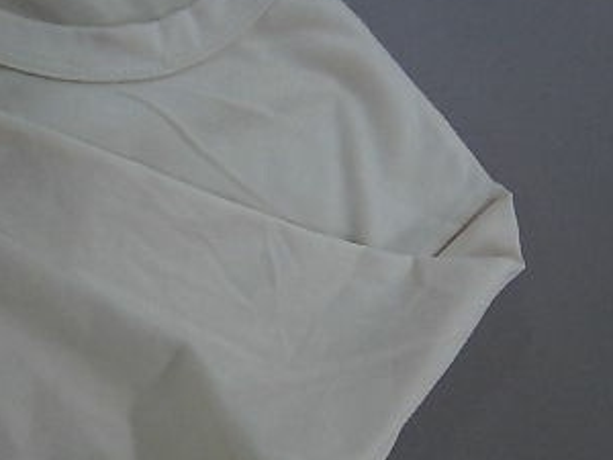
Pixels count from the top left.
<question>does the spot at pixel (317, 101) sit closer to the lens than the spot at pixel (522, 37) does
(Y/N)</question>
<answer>Y.</answer>
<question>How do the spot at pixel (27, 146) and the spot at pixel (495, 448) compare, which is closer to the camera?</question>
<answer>The spot at pixel (27, 146).</answer>
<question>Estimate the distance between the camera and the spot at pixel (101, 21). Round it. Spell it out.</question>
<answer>Thirty-one centimetres.</answer>
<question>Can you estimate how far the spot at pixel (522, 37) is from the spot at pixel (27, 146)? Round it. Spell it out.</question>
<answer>Twenty-one centimetres.</answer>
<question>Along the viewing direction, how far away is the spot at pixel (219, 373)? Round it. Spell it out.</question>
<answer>Thirty centimetres.</answer>
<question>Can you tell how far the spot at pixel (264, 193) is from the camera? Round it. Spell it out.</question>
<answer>Thirty-three centimetres.</answer>
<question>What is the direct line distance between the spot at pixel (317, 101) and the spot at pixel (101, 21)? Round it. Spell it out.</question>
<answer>Eight centimetres.</answer>
